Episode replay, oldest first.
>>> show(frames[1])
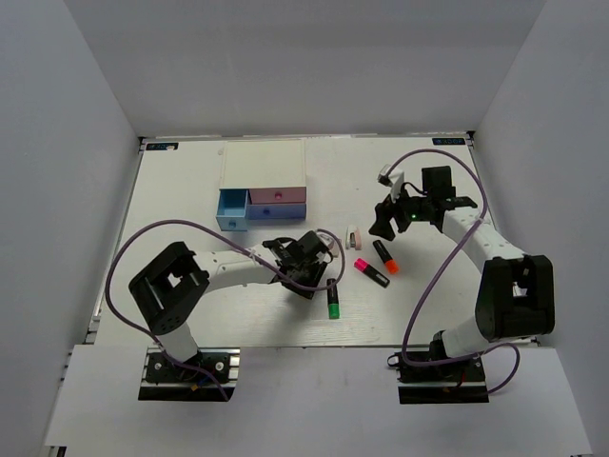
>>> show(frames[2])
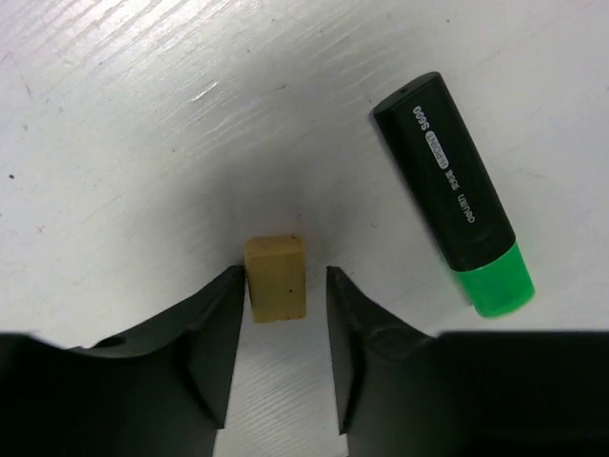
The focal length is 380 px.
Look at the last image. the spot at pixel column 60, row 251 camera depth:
5.4 inches
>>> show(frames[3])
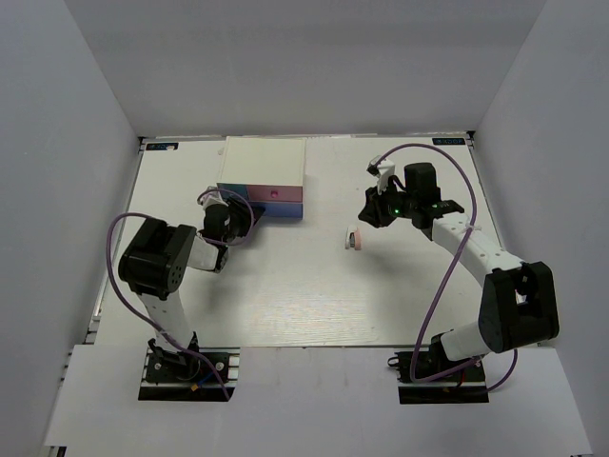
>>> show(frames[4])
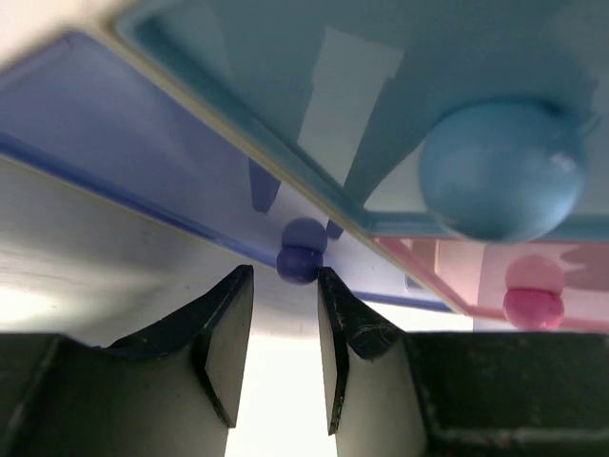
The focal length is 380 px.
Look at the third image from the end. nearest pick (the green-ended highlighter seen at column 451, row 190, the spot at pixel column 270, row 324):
The green-ended highlighter seen at column 451, row 190
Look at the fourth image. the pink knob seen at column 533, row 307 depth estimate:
5.4 inches
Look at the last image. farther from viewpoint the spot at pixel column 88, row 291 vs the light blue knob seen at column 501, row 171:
The spot at pixel column 88, row 291
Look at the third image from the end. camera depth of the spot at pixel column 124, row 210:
5.2 inches
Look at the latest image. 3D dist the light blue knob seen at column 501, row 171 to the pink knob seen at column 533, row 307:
4.0 inches
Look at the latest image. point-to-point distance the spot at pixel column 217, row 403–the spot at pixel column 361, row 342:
1.6 inches
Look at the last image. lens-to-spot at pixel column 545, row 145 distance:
2.4 inches
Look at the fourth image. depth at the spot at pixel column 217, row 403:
3.5 inches
